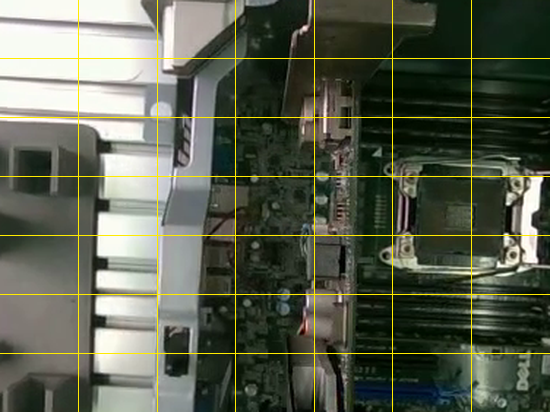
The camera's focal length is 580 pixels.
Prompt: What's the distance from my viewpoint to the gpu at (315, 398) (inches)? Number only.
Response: 5

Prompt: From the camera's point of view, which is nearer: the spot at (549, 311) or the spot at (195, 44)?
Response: spot at (195, 44)

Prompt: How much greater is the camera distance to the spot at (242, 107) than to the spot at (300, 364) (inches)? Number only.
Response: 10

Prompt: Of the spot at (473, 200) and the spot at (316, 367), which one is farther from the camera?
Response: spot at (473, 200)

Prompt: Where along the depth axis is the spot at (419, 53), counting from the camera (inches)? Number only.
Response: 14

